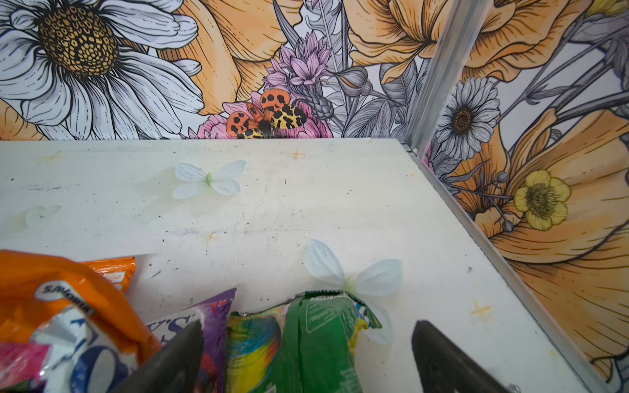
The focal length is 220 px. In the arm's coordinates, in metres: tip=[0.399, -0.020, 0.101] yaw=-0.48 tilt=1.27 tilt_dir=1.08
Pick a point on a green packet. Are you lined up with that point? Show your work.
Green packet: pixel (291, 343)
Where the gripper would land if lowered straight down: (303, 357)
Gap right in the picture ≈ -0.007 m
Gap up in the picture ≈ 0.009 m
Picture right, in the arm's axes = (cos(yaw), sin(yaw)) = (cos(-0.48), sin(-0.48)) = (0.887, -0.462)
Picture up, in the arm's axes = (-sin(yaw), cos(yaw)) = (0.462, 0.887)
Move = gap right · picture right + gap up · picture up = -0.007 · (0.887, -0.462) + 0.009 · (0.462, 0.887) = (-0.002, 0.011) m
New position = tip + move = (0.399, -0.020) + (-0.002, 0.011) = (0.397, -0.009) m
Distance to move = √((-0.002)² + 0.011²) = 0.011 m
Lined up (within 0.02 m)? 0.011 < 0.02, so yes
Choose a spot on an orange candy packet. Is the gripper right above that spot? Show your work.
Orange candy packet: pixel (64, 308)
Where the gripper would land if lowered straight down: (303, 357)
Gap right in the picture ≈ -0.103 m
Gap up in the picture ≈ 0.007 m
Picture right, in the arm's axes = (cos(yaw), sin(yaw)) = (cos(-0.48), sin(-0.48)) = (0.887, -0.462)
Picture up, in the arm's axes = (-sin(yaw), cos(yaw)) = (0.462, 0.887)
Move = gap right · picture right + gap up · picture up = -0.103 · (0.887, -0.462) + 0.007 · (0.462, 0.887) = (-0.088, 0.054) m
New position = tip + move = (0.399, -0.020) + (-0.088, 0.054) = (0.311, 0.034) m
Distance to move = √((-0.088)² + 0.054²) = 0.103 m
Lined up (within 0.02 m)? 0.103 ≥ 0.02, so no
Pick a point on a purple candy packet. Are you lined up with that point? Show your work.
Purple candy packet: pixel (210, 311)
Where the gripper would land if lowered straight down: (303, 357)
Gap right in the picture ≈ -0.069 m
Gap up in the picture ≈ 0.036 m
Picture right, in the arm's axes = (cos(yaw), sin(yaw)) = (cos(-0.48), sin(-0.48)) = (0.887, -0.462)
Picture up, in the arm's axes = (-sin(yaw), cos(yaw)) = (0.462, 0.887)
Move = gap right · picture right + gap up · picture up = -0.069 · (0.887, -0.462) + 0.036 · (0.462, 0.887) = (-0.045, 0.064) m
New position = tip + move = (0.399, -0.020) + (-0.045, 0.064) = (0.354, 0.044) m
Distance to move = √((-0.045)² + 0.064²) = 0.078 m
Lined up (within 0.02 m)? 0.078 ≥ 0.02, so no
